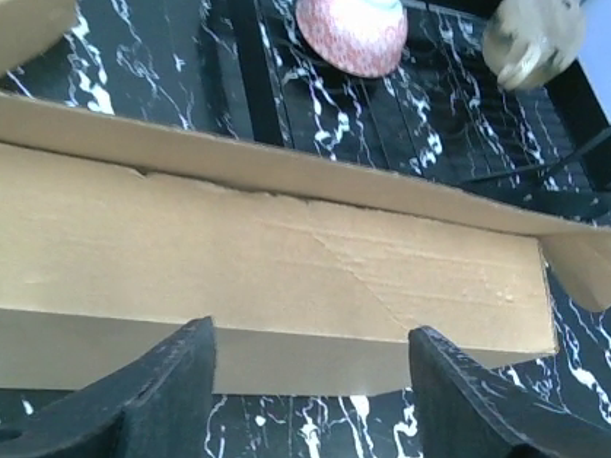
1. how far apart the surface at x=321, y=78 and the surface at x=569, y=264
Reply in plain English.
About 0.353 m.
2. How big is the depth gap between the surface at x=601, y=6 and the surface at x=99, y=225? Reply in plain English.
The gap is 0.540 m.
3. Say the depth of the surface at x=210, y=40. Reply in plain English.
Roughly 0.537 m.
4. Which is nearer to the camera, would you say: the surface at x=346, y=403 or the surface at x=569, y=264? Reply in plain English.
The nearer one is the surface at x=569, y=264.
